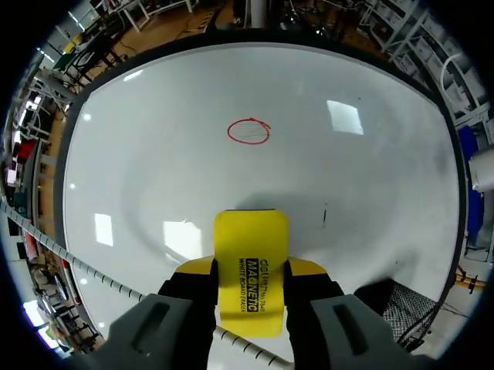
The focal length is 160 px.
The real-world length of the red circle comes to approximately four centimetres.
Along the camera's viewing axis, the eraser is ten centimetres out.
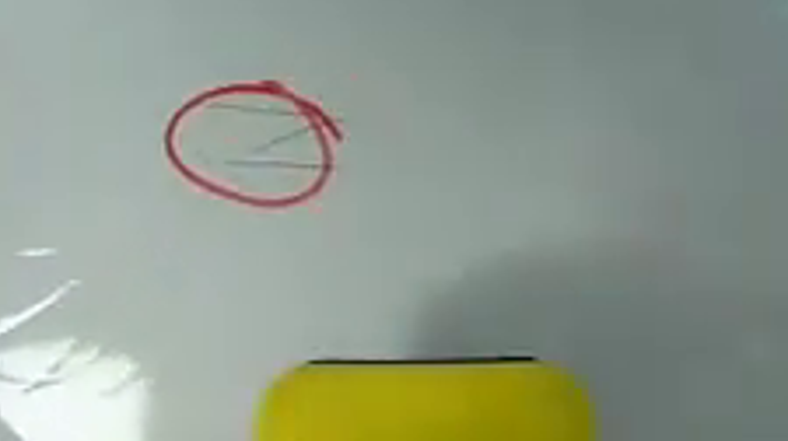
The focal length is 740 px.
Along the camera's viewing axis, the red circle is seventeen centimetres out.
